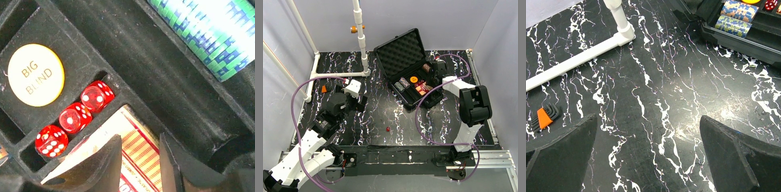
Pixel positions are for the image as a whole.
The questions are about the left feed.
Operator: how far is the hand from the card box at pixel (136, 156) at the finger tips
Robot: 1.4 cm
